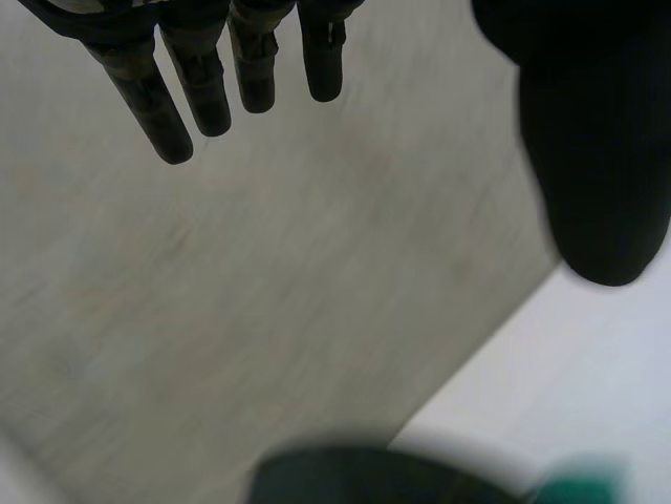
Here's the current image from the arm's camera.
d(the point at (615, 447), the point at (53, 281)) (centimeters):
62.6
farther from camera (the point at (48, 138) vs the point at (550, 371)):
point at (48, 138)
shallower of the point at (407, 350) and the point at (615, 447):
point at (615, 447)
